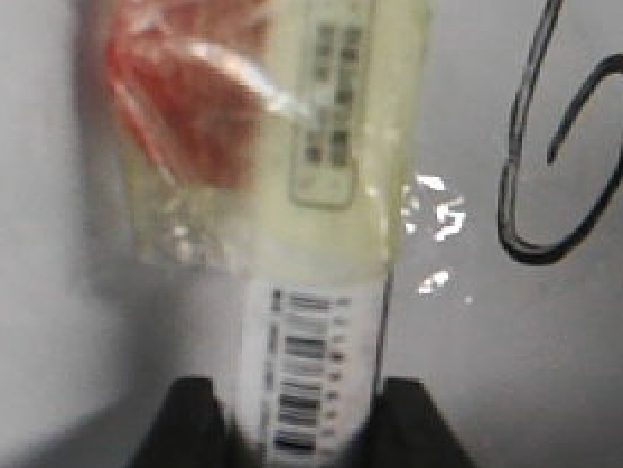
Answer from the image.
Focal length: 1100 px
is the surface at <527, 384> more distant from the lens than the surface at <70, 229>
Yes

is the surface at <534, 426> more distant from the lens than the surface at <34, 328>
Yes

is the surface at <608, 90> more distant from the lens than the surface at <68, 366>
Yes

depth of the surface at <151, 341>
It's 120 mm away.

The surface at <608, 90> to the surface at <534, 426>, how far?
Somewhere around 53 mm.

What is the direct line distance between the surface at <34, 328> and the surface at <70, 229>?
~10 mm

